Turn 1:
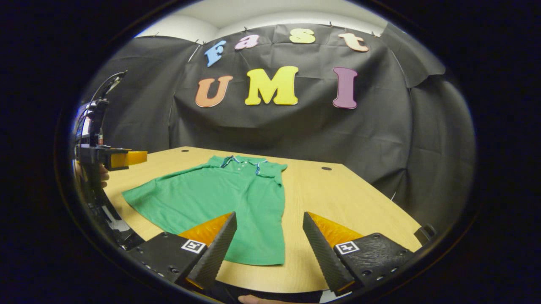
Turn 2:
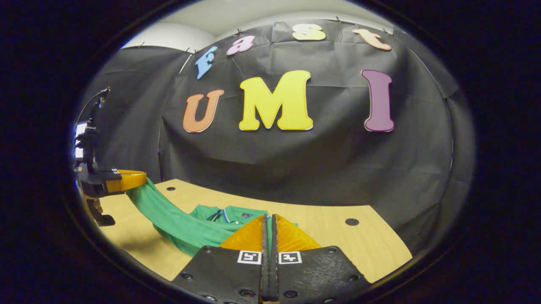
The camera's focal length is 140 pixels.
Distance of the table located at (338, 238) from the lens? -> Estimated at 29.7 cm.
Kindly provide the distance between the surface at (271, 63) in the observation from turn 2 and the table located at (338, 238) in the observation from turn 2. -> approx 87.7 cm
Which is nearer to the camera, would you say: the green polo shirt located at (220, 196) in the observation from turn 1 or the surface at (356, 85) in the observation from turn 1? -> I'd say the green polo shirt located at (220, 196) in the observation from turn 1.
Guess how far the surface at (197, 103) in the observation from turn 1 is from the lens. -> Depth: 87.2 cm.
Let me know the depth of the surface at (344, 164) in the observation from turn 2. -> Around 48.2 cm.
